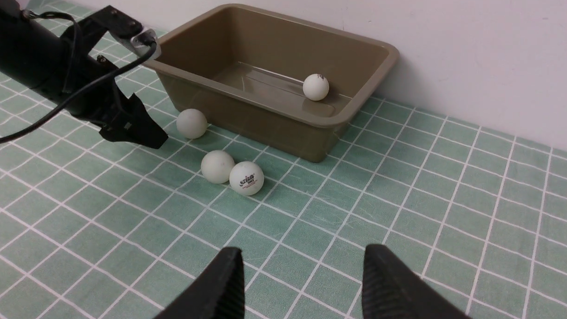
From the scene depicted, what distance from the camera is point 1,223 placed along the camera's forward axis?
46.2 cm

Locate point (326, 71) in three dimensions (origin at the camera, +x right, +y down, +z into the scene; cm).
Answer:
(6.6, -13.8, 66.0)

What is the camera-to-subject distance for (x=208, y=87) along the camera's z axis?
0.518 metres

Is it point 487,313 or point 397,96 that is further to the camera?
point 397,96

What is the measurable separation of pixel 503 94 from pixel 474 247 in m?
0.246

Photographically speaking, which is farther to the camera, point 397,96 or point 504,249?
point 397,96

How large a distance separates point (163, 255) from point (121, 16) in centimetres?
24.6

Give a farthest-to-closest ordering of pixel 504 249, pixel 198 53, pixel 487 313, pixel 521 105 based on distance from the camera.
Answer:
1. pixel 198 53
2. pixel 521 105
3. pixel 504 249
4. pixel 487 313

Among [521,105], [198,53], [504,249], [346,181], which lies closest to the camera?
[504,249]

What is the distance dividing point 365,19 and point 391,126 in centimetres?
16.0

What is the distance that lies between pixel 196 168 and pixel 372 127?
0.258m

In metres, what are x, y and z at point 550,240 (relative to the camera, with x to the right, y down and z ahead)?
(0.294, 0.089, 0.459)

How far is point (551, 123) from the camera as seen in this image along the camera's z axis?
57.0 cm

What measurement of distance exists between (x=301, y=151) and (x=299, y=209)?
0.284ft

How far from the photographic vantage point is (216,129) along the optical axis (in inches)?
23.54

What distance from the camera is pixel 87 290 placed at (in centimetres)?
40.3

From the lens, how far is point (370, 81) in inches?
21.03

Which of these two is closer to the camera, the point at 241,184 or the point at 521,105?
the point at 241,184

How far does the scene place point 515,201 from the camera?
504 millimetres

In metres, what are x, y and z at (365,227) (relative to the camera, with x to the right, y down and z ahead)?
(0.091, 0.076, 0.468)

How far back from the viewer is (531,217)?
0.484m

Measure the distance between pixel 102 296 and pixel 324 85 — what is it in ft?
1.347

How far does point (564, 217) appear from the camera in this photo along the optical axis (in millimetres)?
485
